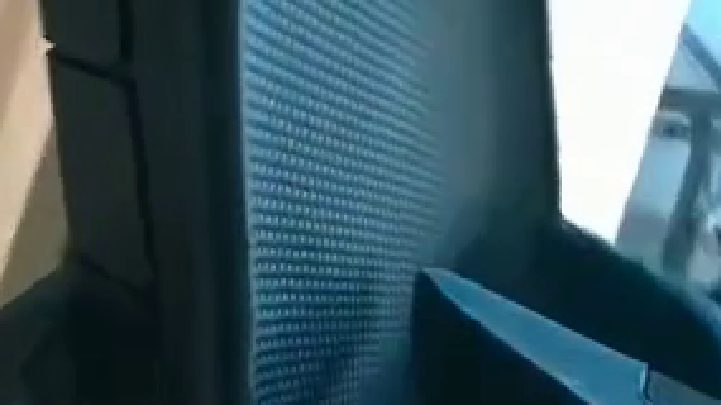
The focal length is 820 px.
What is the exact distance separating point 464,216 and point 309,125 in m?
0.055

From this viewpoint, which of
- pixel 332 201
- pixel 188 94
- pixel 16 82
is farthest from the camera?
pixel 16 82

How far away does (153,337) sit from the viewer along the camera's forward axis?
84mm

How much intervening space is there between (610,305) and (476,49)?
6.1cm

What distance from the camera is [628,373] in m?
0.082

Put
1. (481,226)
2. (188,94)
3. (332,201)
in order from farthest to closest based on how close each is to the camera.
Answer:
(481,226) → (332,201) → (188,94)

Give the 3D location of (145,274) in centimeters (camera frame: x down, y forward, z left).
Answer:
(0.7, 8.2, 2.2)

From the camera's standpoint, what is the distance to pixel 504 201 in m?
0.161

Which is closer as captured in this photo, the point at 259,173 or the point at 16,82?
the point at 259,173

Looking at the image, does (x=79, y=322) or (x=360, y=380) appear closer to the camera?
(x=79, y=322)

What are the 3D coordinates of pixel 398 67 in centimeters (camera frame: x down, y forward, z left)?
(-1.9, 11.6, -0.5)

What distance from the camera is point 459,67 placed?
13.6 cm

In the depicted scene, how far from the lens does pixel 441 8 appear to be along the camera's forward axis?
12.8 centimetres

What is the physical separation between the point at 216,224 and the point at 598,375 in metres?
0.037

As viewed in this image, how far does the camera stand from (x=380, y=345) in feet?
0.378

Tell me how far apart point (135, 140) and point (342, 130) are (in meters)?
0.030

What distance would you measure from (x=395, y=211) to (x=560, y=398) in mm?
45

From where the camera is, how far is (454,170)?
0.453 feet

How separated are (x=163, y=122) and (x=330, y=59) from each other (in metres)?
0.027

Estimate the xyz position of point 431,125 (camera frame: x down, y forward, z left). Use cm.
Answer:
(-1.2, 12.8, -1.0)

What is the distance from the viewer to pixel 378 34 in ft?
0.357

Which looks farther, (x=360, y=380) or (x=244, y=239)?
(x=360, y=380)

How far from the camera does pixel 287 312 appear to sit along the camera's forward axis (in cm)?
9.2
